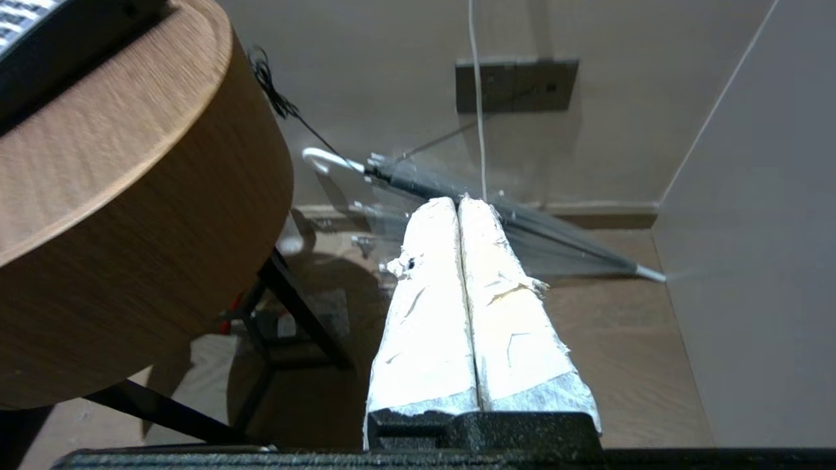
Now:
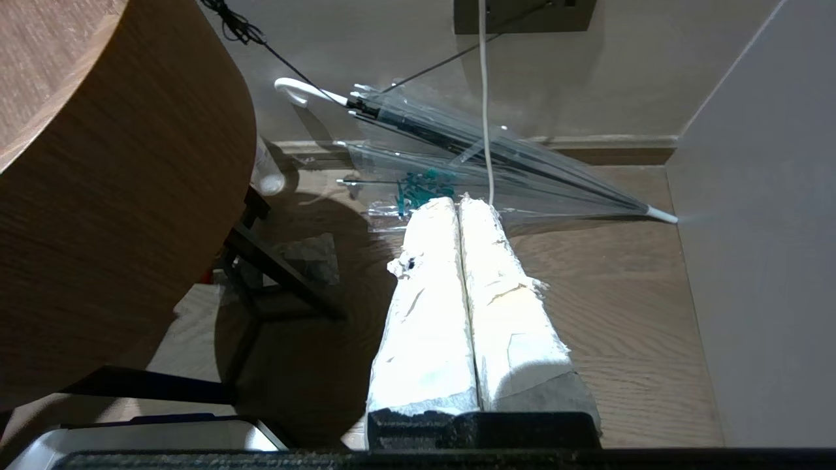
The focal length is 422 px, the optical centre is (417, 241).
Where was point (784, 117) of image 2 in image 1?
[738, 179]
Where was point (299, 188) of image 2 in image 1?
[315, 249]
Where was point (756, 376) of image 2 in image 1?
[750, 420]
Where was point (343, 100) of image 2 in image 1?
[361, 168]
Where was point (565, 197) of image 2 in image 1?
[559, 256]
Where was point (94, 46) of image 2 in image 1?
[199, 103]
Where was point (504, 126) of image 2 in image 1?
[502, 192]
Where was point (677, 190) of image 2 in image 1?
[663, 251]
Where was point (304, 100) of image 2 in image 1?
[327, 169]
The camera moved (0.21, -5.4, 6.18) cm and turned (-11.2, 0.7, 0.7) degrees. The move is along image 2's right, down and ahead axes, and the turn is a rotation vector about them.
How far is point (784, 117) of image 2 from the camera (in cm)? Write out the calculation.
Same point in image 1: (738, 179)
Lens distortion: too large to triangulate
Estimated depth ≈ 48.3 cm
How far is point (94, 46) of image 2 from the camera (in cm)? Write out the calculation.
Same point in image 1: (199, 103)
Lens distortion: small
With the camera's turn undone = (199, 103) rotated by (11.2, -0.7, -0.7) degrees = (170, 6)
Shift in x = 170 − 94 = 76 px
Pixels from centre = 170 − 417 = -247 px
Depth = (focal length × move right − pixels from centre × move ahead) ÷ shift = (422 × 0.21 − (-247) × 6.18) ÷ 76 = (88.62 − (-1526.46)) ÷ 76 = 1615.08 ÷ 76 = 21.3 cm
